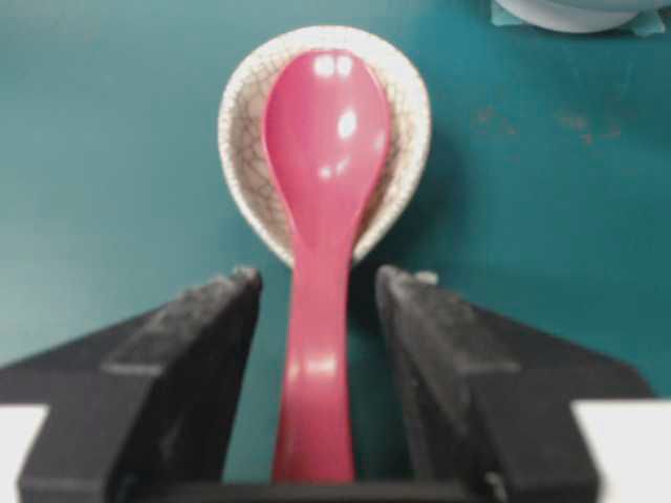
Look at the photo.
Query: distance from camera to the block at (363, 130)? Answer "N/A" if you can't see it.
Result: N/A
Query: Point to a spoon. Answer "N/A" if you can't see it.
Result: (325, 136)
